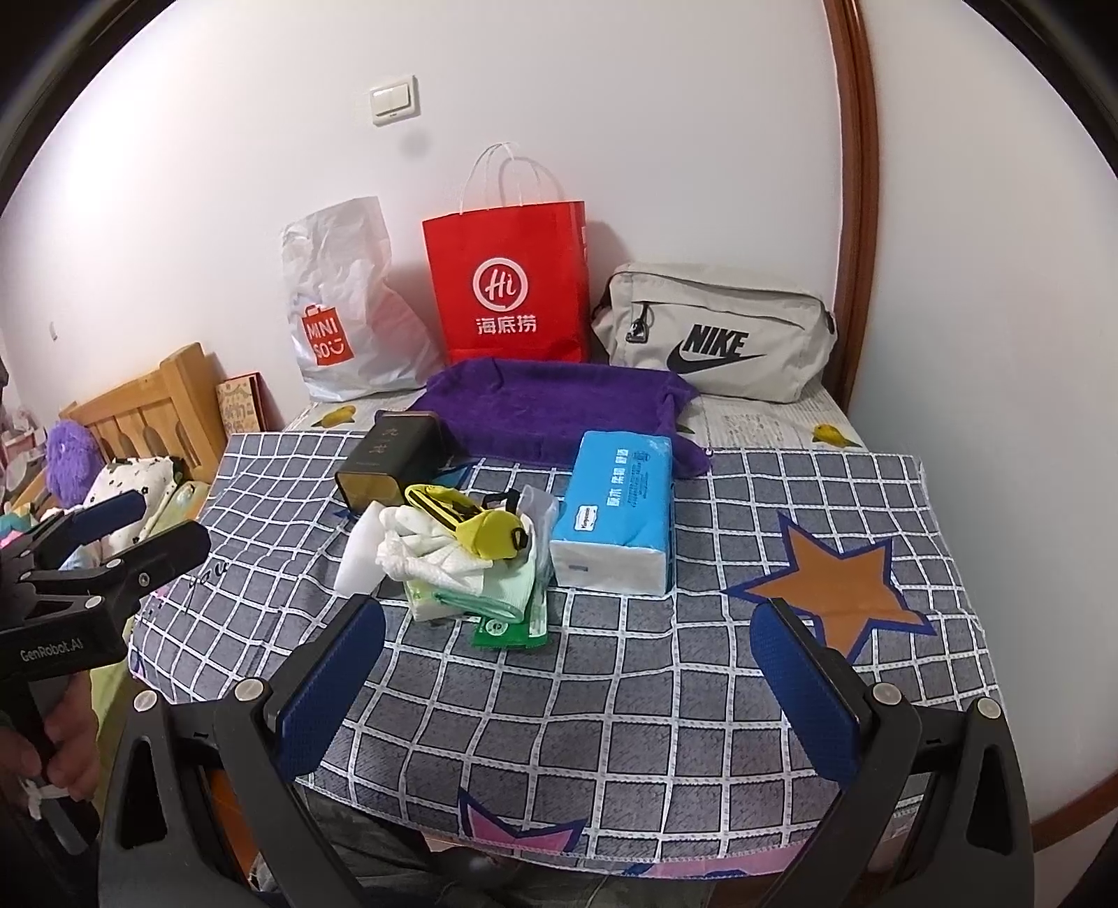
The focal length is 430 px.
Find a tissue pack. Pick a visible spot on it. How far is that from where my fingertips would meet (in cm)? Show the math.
Where the fingertips would meet: pixel (571, 593), depth ≈ 12.9 cm
Tissue pack: pixel (619, 510), depth ≈ 33.0 cm
Forward = object depth - fingertip depth = 33.0 - 12.9 = 20.1 cm
Right of the fingertips ≈ 3.9 cm
Down from the fingertips ≈ -0.9 cm
Distance = √(forward² + right² + down²) = √(20.1² + 3.9² + (-0.9)²) = 20.5 cm
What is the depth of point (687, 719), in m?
0.24
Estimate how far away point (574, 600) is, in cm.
33.0
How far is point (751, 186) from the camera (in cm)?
55.9
